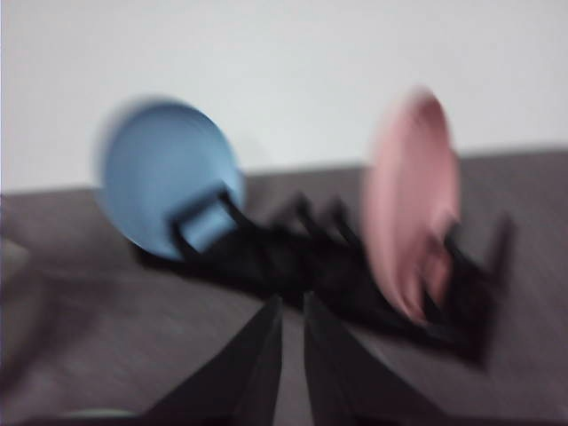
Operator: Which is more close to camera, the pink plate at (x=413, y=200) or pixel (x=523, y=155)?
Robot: the pink plate at (x=413, y=200)
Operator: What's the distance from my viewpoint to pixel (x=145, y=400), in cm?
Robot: approx. 32.5 centimeters
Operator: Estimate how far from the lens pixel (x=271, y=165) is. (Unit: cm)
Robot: approx. 76.5 centimeters
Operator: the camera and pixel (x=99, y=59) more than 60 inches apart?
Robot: no
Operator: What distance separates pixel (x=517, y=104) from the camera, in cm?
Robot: approx. 67.7 centimeters
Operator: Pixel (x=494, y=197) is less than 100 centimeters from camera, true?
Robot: yes
